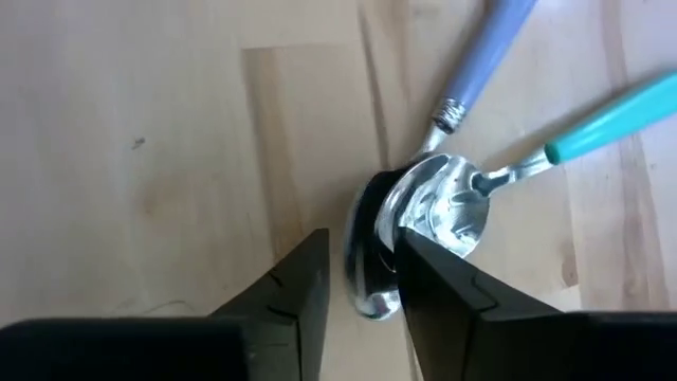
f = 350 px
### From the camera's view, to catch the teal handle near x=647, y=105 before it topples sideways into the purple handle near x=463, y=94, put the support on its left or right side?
Left.

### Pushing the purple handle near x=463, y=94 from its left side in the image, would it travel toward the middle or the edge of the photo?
The edge.

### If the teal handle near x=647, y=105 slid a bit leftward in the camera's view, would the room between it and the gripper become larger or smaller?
Smaller.

